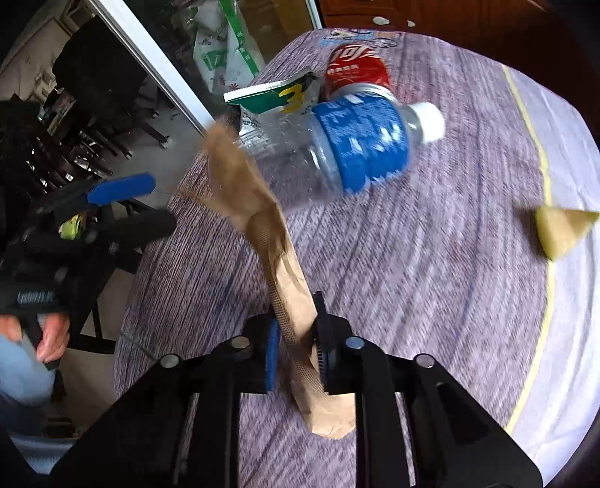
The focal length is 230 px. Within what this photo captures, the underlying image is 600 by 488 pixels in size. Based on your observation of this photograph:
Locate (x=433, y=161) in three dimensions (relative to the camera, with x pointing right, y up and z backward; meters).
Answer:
(0.108, 0.064, -0.152)

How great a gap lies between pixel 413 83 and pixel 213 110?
1201mm

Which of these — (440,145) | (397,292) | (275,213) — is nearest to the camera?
(275,213)

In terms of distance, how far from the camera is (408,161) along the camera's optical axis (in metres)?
0.122

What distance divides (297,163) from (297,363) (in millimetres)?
103

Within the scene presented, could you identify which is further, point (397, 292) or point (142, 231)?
point (397, 292)

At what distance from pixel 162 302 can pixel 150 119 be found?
188.4cm

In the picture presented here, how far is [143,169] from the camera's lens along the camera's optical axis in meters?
1.149

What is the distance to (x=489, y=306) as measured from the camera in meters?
0.110

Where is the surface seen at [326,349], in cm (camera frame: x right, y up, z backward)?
(1.1, -3.9, -7.7)

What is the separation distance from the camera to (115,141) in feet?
4.016

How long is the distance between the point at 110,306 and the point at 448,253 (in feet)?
4.844

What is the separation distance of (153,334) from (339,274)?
0.566 feet

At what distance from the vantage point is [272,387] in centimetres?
6.8

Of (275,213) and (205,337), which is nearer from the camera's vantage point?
(275,213)

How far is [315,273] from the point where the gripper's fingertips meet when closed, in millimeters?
29

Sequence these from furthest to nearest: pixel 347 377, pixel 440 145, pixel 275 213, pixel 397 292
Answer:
pixel 440 145 → pixel 397 292 → pixel 275 213 → pixel 347 377

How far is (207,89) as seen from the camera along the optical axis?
799 millimetres

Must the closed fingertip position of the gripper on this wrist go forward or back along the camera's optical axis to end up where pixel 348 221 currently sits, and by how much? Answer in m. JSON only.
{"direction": "forward", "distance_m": 0.027}

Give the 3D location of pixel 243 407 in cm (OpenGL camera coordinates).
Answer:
(-3.8, -11.7, -12.9)

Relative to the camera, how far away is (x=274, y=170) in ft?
0.403

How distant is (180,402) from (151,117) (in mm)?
2010

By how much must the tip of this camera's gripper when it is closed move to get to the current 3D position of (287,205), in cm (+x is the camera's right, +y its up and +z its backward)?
(-0.7, 5.8, -0.6)

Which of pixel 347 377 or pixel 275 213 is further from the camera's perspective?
pixel 275 213

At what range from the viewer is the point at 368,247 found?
14.7 cm

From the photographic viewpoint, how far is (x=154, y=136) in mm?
1057

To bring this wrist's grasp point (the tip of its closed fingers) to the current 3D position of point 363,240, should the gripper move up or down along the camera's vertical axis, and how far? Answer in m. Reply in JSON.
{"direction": "up", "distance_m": 0.037}
